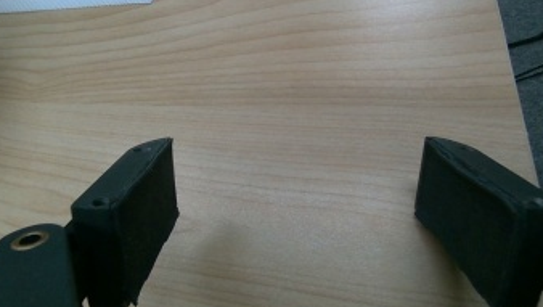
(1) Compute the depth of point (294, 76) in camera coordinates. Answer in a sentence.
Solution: Point (294, 76) lies at roughly 0.143m from the camera.
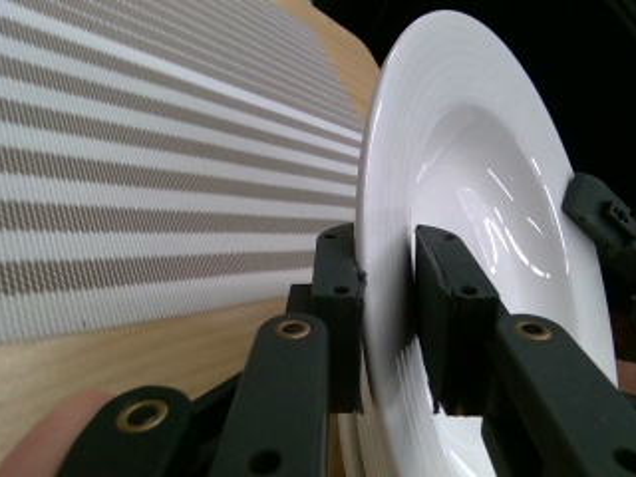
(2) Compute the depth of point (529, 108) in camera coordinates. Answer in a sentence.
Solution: Point (529, 108) lies at roughly 0.198m from the camera.
